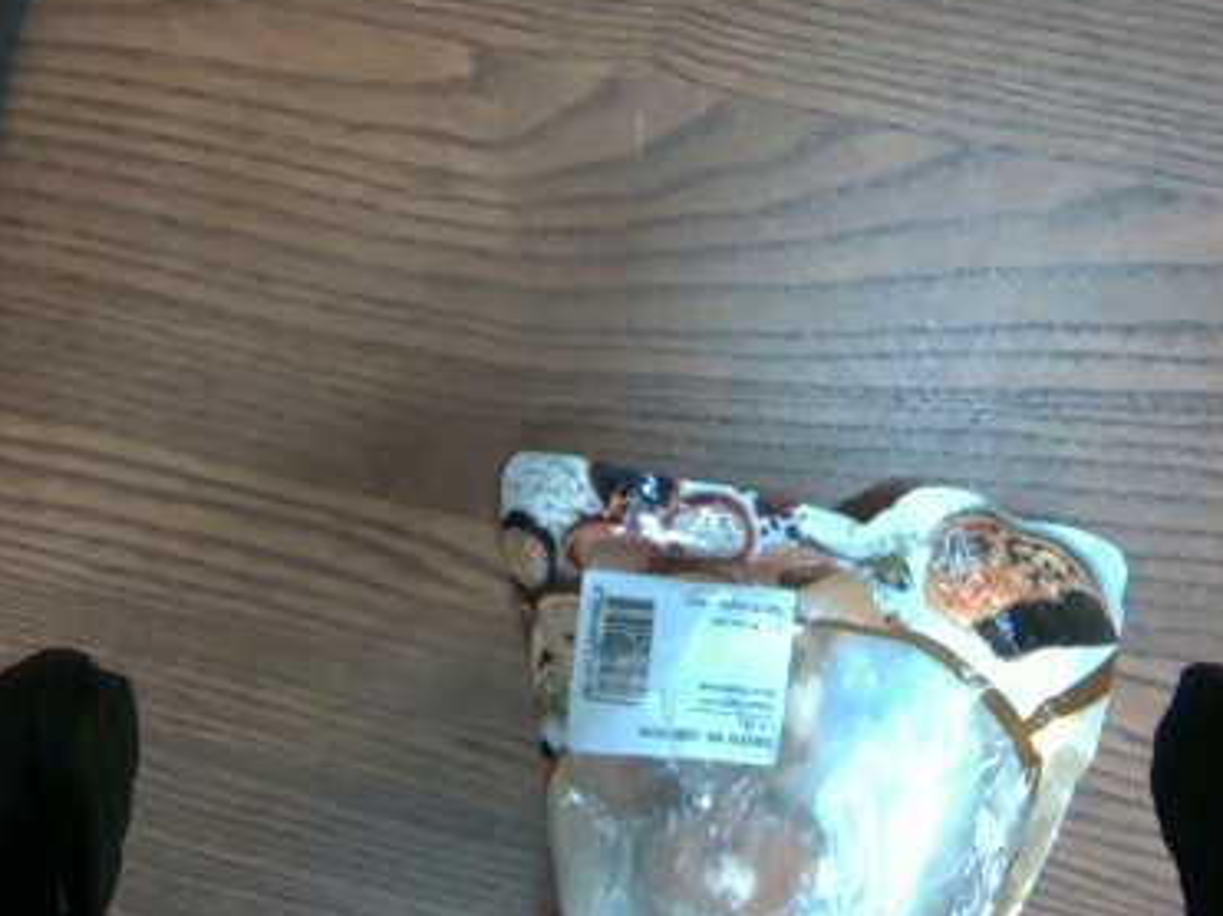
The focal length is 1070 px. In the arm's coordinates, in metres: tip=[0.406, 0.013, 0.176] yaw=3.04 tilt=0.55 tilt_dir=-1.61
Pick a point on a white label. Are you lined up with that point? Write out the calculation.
White label: at (680, 644)
Spot straight below the gripper: (656, 544)
Offset right in the picture: about 0.005 m
Offset up in the picture: about -0.022 m
Picture right, in the arm's axes = (cos(yaw), sin(yaw)) = (cos(3.04), sin(3.04)) = (-0.995, 0.101)
Picture up, in the arm's axes = (-sin(yaw), cos(yaw)) = (-0.101, -0.995)
Move = offset right * picture right + offset up * picture up = 0.005 * (-0.995, 0.101) + (-0.022) * (-0.101, -0.995) = (-0.003, 0.022) m
New position = tip + move = (0.406, 0.013) + (-0.003, 0.022) = (0.403, 0.035) m
Length of the move = sqrt((-0.003)^2 + 0.022^2) = 0.022 m
Lined up (within 0.02 m)? 0.022 >= 0.02, so no
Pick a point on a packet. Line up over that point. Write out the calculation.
Packet: at (819, 677)
Spot straight below the gripper: (656, 544)
Offset right in the picture: about 0.037 m
Offset up in the picture: about -0.030 m
Picture right, in the arm's axes = (cos(yaw), sin(yaw)) = (cos(3.04), sin(3.04)) = (-0.995, 0.101)
Picture up, in the arm's axes = (-sin(yaw), cos(yaw)) = (-0.101, -0.995)
Move = offset right * picture right + offset up * picture up = 0.037 * (-0.995, 0.101) + (-0.030) * (-0.101, -0.995) = (-0.034, 0.034) m
New position = tip + move = (0.406, 0.013) + (-0.034, 0.034) = (0.372, 0.047) m
Length of the move = sqrt((-0.034)^2 + 0.034^2) = 0.048 m
Lined up to begin with (within 0.02 m)? 0.048 >= 0.02, so no
